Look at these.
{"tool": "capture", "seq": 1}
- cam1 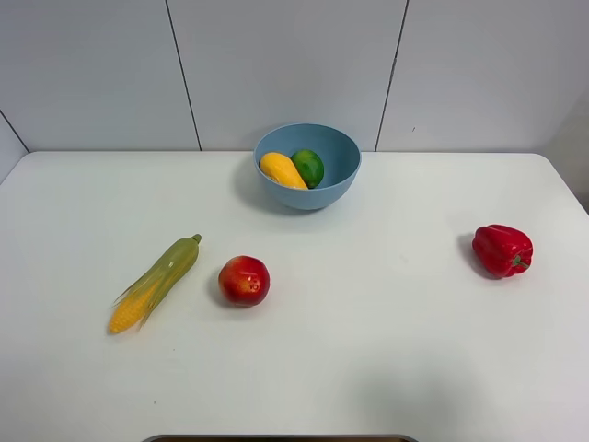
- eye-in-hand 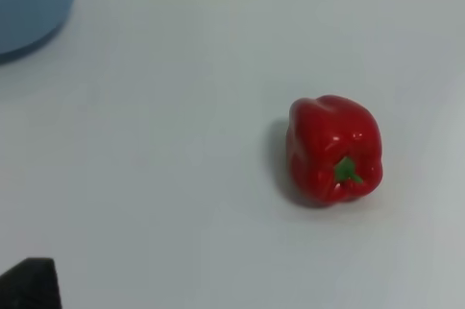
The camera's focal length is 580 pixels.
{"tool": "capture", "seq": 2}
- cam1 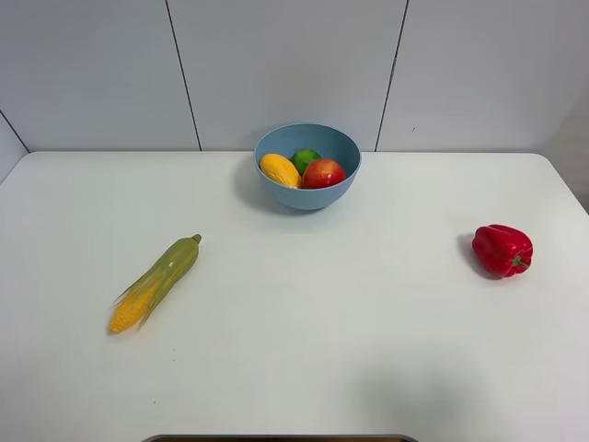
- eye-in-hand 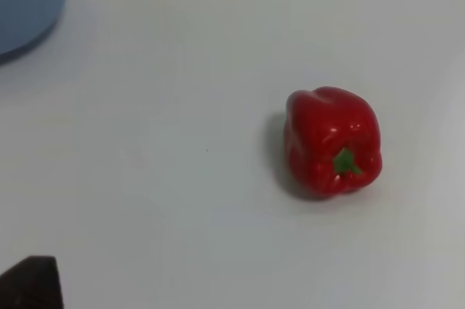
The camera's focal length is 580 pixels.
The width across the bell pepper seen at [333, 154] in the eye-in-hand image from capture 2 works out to 7.4 cm.
